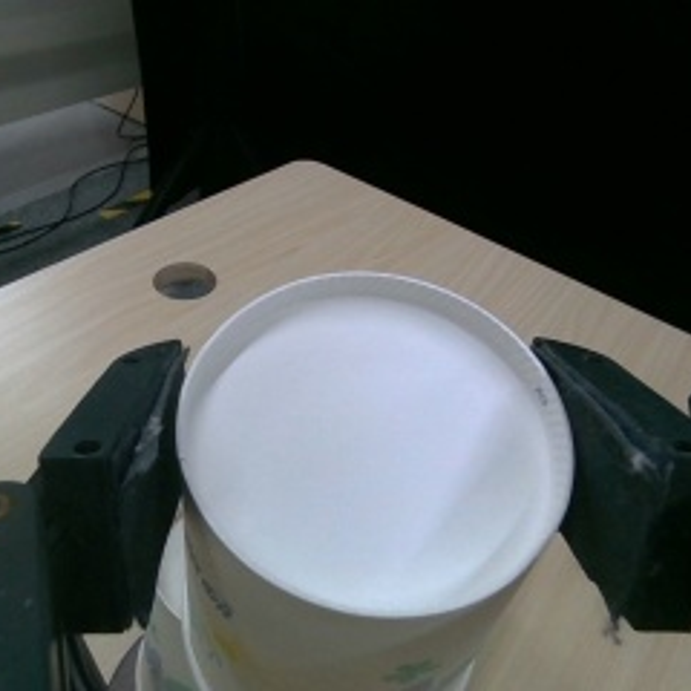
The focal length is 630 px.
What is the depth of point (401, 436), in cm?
8.5
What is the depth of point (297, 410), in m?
0.087
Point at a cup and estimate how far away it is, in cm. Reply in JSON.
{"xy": [372, 444], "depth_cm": 8.4}
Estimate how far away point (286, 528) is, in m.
0.078
